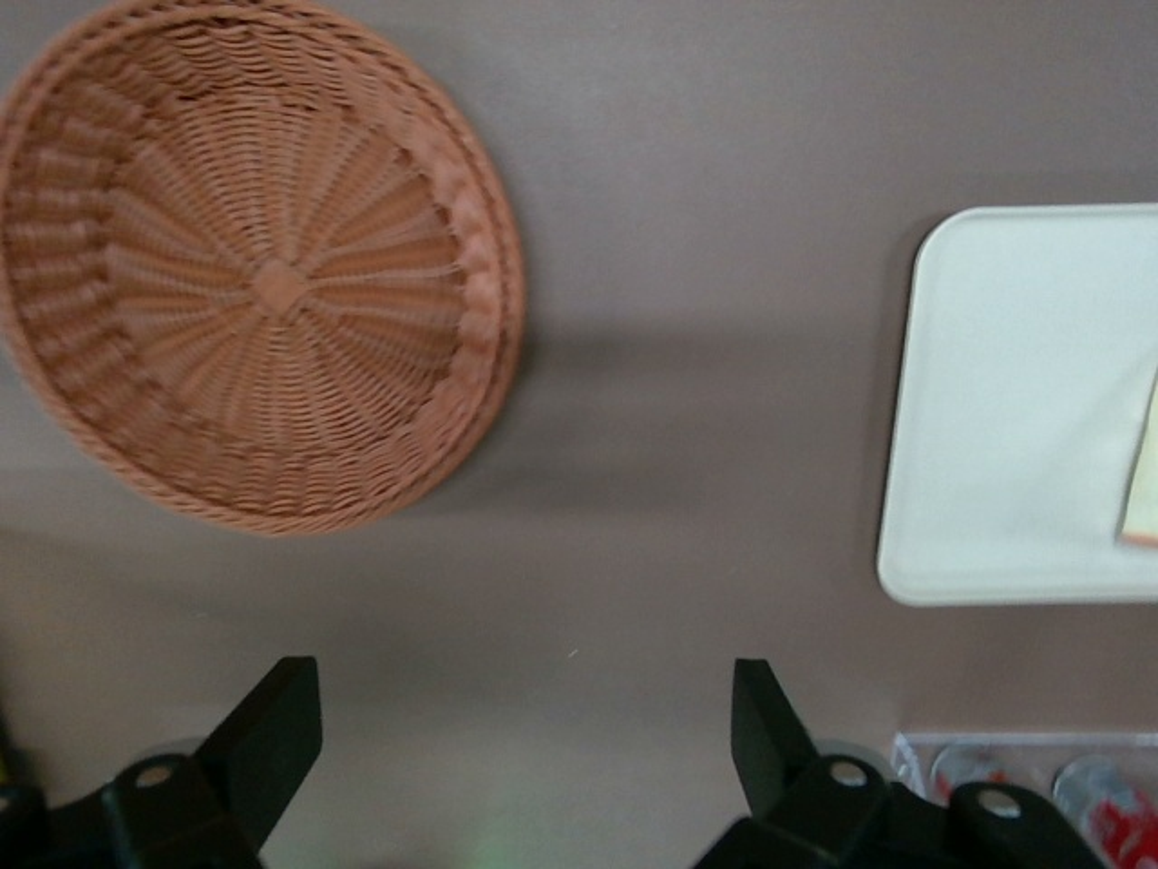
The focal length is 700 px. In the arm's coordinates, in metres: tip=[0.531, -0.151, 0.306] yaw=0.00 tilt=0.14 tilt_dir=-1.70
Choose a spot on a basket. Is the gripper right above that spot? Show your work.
Basket: at (263, 263)
Going straight down, the gripper lands at: (570, 384)
Error right in the picture ≈ -0.181 m
Error up in the picture ≈ 0.079 m
Picture right, in the arm's axes = (cos(yaw), sin(yaw)) = (cos(0.00), sin(0.00)) = (1.000, 0.000)
Picture up, in the arm's axes = (-sin(yaw), cos(yaw)) = (0.000, 1.000)
Move = error right * picture right + error up * picture up = -0.181 * (1.000, 0.000) + 0.079 * (0.000, 1.000) = (-0.181, 0.079) m
New position = tip + move = (0.531, -0.151) + (-0.181, 0.079) = (0.350, -0.072) m
Length of the move = sqrt((-0.181)^2 + 0.079^2) = 0.197 m
Lined up (within 0.02 m)? 0.197 >= 0.02, so no
